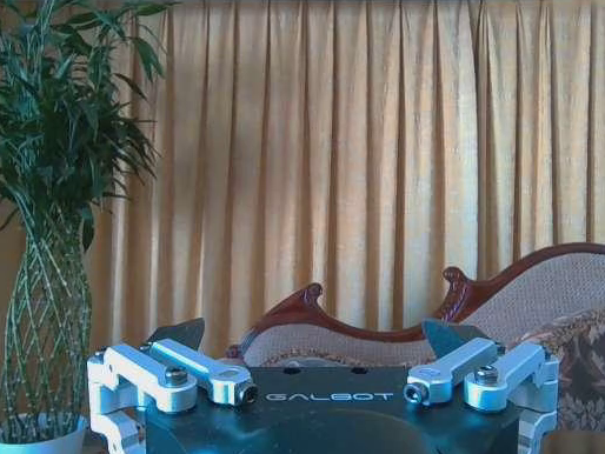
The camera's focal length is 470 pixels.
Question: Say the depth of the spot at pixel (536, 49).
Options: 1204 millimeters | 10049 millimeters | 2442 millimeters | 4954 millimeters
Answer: 2442 millimeters

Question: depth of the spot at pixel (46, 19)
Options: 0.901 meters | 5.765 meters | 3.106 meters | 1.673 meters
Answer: 1.673 meters

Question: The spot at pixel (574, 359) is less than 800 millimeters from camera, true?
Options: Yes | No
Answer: No

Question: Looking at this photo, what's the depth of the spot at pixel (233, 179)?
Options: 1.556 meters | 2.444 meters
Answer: 2.444 meters

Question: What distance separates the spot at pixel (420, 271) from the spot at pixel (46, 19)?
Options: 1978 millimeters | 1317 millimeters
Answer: 1978 millimeters

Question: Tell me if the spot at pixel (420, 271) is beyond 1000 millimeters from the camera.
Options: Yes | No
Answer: Yes

